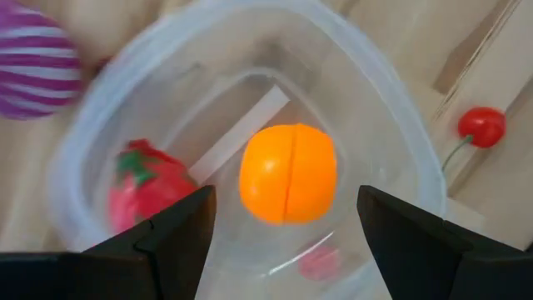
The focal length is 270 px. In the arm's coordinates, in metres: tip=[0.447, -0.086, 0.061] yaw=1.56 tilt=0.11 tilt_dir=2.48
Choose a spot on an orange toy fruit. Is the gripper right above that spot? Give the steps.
Orange toy fruit: pixel (287, 182)
Going straight down, the gripper lands at: (290, 190)
Error right in the image ≈ -0.001 m
Error up in the image ≈ 0.004 m
Image right, in the arm's axes = (cos(yaw), sin(yaw)) = (cos(1.56), sin(1.56)) = (0.011, 1.000)
Image up, in the arm's axes = (-sin(yaw), cos(yaw)) = (-1.000, 0.011)
Move = error right × image right + error up × image up = -0.001 × (0.011, 1.000) + 0.004 × (-1.000, 0.011) = (-0.004, -0.001) m
New position = tip + move = (0.447, -0.086) + (-0.004, -0.001) = (0.443, -0.087) m
Length of the move = √((-0.004)² + (-0.001)²) = 0.004 m
Lined up (within 0.02 m)? 0.004 < 0.02, so yes
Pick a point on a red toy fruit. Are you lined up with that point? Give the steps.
Red toy fruit: pixel (154, 183)
Going straight down, the gripper lands at: (290, 190)
Error right in the image ≈ -0.062 m
Error up in the image ≈ 0.001 m
Image right, in the arm's axes = (cos(yaw), sin(yaw)) = (cos(1.56), sin(1.56)) = (0.011, 1.000)
Image up, in the arm's axes = (-sin(yaw), cos(yaw)) = (-1.000, 0.011)
Move = error right × image right + error up × image up = -0.062 × (0.011, 1.000) + 0.001 × (-1.000, 0.011) = (-0.002, -0.062) m
New position = tip + move = (0.447, -0.086) + (-0.002, -0.062) = (0.445, -0.148) m
Length of the move = √((-0.002)² + (-0.062)²) = 0.062 m
Lined up (within 0.02 m)? 0.062 ≥ 0.02, so no
